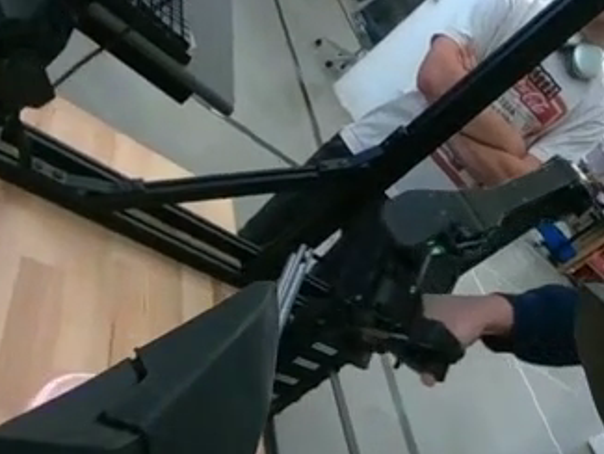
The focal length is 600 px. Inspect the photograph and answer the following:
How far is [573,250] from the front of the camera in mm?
5045

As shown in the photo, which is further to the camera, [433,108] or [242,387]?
[433,108]

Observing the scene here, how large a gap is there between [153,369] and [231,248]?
0.72 m

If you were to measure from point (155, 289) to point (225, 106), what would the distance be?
0.38 metres

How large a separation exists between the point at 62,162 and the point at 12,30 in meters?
0.18

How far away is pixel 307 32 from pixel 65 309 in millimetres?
4695

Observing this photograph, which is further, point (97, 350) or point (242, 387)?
point (97, 350)

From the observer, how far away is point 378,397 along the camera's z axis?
255.4 cm

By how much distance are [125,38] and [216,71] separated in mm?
178

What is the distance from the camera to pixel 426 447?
2544 millimetres

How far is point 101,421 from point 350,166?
667mm

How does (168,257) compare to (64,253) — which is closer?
(64,253)

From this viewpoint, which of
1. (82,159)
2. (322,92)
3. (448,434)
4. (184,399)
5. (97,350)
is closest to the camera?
(184,399)

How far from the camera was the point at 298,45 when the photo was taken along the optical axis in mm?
4701

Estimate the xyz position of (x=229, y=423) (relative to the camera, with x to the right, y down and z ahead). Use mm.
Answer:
(-9, 26, 84)

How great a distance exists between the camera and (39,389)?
1.664 feet

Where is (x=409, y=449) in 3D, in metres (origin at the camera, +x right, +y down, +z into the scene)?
(0.446, 0.908, 2.461)

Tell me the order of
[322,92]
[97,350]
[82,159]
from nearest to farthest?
[97,350] → [82,159] → [322,92]

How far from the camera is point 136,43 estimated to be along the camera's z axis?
0.85 meters

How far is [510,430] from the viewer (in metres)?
3.25

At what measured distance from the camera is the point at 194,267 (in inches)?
29.44

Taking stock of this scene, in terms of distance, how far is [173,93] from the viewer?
3.053 ft

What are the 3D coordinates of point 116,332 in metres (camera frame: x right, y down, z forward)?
(-0.173, 0.099, 0.599)
